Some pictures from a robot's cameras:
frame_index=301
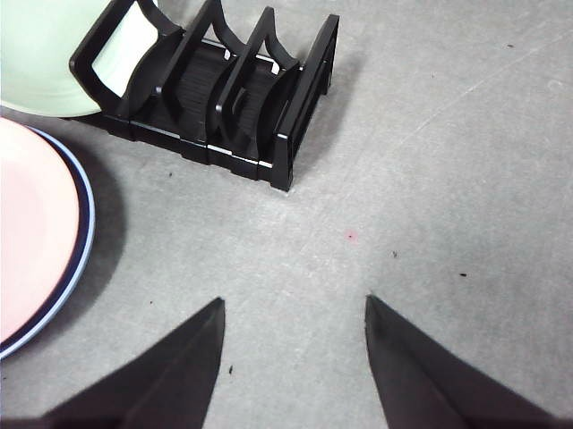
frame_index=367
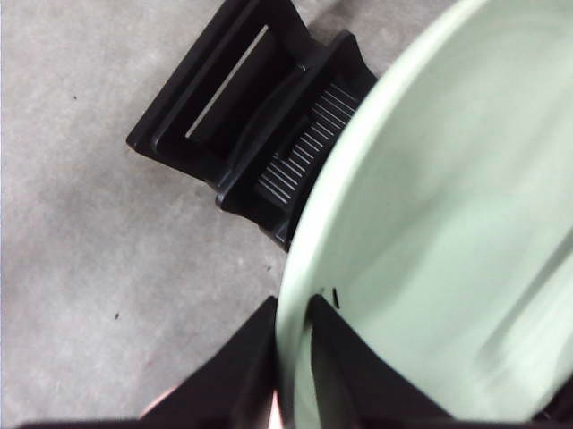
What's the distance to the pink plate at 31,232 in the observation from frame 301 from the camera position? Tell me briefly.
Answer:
12.5 inches, roughly.
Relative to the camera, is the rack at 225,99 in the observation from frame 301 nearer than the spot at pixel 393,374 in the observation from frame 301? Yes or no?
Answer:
no
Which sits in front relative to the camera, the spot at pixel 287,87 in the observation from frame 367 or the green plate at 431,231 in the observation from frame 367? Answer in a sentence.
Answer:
The green plate at 431,231 in the observation from frame 367 sits closer.
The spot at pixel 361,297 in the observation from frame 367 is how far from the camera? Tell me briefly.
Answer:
About 5.6 inches from the camera.
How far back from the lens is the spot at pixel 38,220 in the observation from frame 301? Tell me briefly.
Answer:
Around 12.7 inches.
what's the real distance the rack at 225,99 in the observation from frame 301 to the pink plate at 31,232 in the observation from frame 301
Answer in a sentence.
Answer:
They're about 7.4 inches apart.
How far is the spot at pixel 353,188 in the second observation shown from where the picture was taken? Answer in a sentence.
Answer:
The spot at pixel 353,188 in the second observation shown sits about 3.8 inches away.
